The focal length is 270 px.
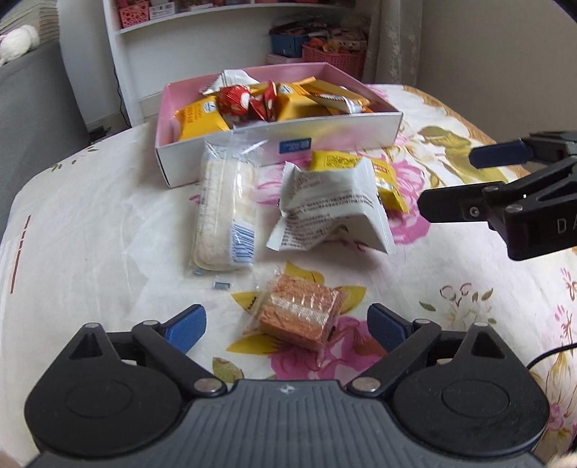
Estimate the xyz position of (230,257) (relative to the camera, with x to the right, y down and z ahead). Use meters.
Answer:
(-0.037, 0.008, 0.175)

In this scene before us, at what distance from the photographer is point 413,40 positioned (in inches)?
26.62

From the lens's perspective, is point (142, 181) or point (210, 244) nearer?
point (210, 244)

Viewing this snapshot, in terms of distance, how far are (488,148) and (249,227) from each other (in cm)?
19.7

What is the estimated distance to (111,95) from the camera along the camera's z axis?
2.598ft

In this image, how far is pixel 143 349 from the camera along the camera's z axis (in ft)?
0.24

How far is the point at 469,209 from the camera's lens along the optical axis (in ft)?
0.35

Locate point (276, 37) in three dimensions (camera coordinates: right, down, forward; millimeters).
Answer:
(-44, -917, 923)

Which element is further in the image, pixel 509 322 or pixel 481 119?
pixel 481 119

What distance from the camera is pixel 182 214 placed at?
21.6cm

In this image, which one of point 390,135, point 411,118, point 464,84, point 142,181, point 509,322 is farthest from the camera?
point 464,84

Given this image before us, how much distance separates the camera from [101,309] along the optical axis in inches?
6.32

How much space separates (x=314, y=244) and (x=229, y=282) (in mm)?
63

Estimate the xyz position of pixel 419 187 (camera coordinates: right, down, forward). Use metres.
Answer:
(0.134, -0.059, 0.243)

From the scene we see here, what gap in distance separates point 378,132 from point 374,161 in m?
0.06

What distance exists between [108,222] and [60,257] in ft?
0.20

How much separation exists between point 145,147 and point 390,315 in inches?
12.35

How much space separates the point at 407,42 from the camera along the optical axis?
67.2 centimetres

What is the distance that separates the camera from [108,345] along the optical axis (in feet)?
0.22

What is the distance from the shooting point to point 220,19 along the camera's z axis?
2.620 feet

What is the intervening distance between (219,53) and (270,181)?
3.564ft

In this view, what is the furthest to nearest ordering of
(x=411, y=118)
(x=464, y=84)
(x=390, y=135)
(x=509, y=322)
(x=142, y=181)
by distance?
(x=464, y=84)
(x=411, y=118)
(x=390, y=135)
(x=142, y=181)
(x=509, y=322)

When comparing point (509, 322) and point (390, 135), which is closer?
point (509, 322)
